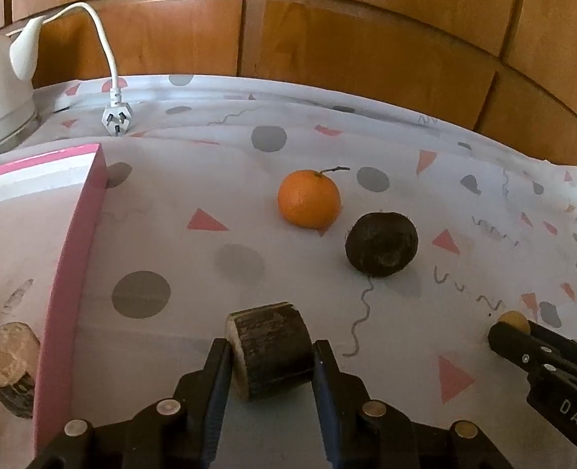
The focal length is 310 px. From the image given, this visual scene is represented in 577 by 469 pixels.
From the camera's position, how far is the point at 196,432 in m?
0.063

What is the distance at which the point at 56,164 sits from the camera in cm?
18.2

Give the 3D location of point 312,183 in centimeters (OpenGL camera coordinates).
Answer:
(1.5, 3.2, -19.2)

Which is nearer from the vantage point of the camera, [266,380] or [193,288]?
[266,380]

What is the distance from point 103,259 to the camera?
0.492 feet

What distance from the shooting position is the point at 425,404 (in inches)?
4.80

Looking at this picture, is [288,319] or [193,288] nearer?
[288,319]

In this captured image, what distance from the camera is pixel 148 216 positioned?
18.2 centimetres

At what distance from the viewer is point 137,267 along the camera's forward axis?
0.493ft

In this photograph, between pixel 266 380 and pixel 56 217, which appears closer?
pixel 266 380

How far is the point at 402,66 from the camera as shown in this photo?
0.377m

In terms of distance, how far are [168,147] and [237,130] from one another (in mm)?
64

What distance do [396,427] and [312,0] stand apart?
433 millimetres

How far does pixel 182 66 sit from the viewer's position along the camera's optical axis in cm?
36.0

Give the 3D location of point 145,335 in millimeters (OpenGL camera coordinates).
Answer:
(-64, -44, -123)

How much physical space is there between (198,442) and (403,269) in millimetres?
167

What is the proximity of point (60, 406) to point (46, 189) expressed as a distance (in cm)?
17.8
